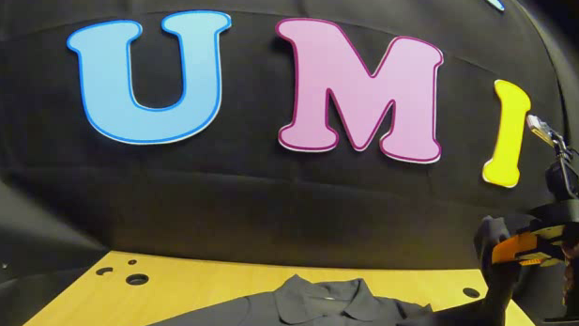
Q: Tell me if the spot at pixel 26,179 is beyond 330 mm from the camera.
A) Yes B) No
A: A)
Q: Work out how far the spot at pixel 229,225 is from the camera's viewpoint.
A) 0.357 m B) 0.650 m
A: B)
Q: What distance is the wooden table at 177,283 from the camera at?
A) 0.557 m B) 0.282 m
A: A)
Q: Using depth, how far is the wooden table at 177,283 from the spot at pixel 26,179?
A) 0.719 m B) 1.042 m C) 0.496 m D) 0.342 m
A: C)
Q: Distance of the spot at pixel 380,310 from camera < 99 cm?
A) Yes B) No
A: A)
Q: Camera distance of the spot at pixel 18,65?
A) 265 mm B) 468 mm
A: B)
